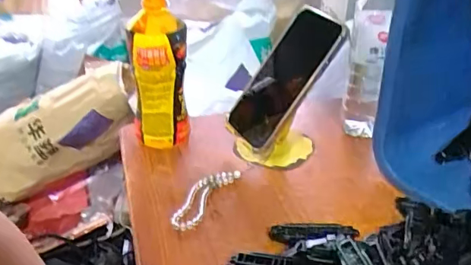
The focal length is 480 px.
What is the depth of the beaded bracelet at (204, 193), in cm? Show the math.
Edge pixels: (226, 171), (174, 229)
Actual size: about 8.4 cm
Apparent size = sqrt((226 - 174)^2 + (229 - 171)^2) = 78 px
Distance from the camera = focal length * actual size / apparent size = 480 * 8.4 / 78 = 51.7 cm
